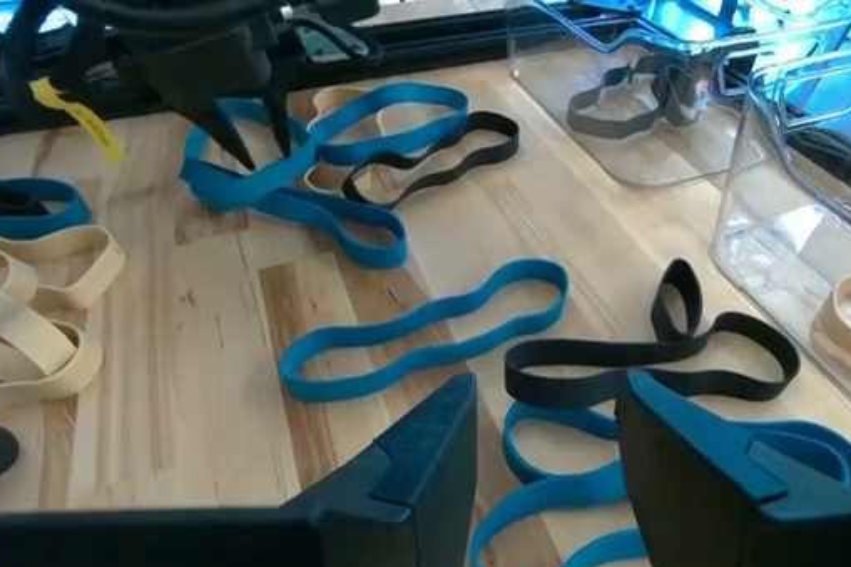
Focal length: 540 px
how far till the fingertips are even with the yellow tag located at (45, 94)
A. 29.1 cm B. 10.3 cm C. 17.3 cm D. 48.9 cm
C

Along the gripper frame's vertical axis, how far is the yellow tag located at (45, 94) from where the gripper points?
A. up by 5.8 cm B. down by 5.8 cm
A

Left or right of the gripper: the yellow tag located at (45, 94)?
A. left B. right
A

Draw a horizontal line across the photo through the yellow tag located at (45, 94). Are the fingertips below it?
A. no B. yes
B

